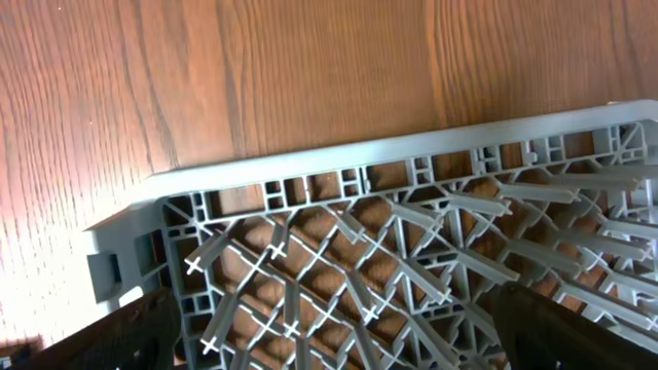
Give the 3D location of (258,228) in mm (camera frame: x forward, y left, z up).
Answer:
(301, 65, -39)

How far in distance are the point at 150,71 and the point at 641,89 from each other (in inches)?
19.12

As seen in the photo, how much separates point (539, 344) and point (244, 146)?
0.893ft

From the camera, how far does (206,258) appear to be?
230 millimetres

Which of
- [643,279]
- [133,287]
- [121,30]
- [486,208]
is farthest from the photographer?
[643,279]

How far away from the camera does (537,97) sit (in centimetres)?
33.4

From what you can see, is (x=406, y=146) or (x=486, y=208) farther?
(x=406, y=146)

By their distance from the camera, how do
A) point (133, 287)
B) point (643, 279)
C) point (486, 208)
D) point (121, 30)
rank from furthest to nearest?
point (643, 279) → point (121, 30) → point (486, 208) → point (133, 287)

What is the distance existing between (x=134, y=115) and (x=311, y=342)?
0.260m

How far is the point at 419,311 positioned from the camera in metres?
0.310

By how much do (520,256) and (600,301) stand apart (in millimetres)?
78

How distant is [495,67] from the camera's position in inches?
12.93

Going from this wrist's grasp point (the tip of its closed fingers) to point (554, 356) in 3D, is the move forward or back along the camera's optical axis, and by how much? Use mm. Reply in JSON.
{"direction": "back", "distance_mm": 32}

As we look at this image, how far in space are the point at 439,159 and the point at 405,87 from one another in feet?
0.249

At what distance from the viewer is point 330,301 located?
0.308m

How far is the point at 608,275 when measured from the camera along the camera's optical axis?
335 mm

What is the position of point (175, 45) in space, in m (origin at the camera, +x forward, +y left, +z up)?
(0.293, 0.137, 0.123)

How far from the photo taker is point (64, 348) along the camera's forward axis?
60 mm

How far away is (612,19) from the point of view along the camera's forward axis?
34.2cm

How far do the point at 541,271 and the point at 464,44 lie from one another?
0.759ft

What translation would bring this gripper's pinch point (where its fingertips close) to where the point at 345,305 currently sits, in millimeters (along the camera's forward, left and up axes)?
(217, -15, -79)

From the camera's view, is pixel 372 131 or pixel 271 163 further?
pixel 372 131

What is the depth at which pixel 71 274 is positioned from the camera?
288 mm

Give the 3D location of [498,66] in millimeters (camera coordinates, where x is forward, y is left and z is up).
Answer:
(329, -166, 118)

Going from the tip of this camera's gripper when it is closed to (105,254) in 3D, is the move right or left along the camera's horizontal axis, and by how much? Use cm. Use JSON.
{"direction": "left", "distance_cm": 13.9}

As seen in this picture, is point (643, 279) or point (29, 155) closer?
point (29, 155)

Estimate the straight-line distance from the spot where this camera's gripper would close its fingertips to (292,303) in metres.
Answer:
0.183
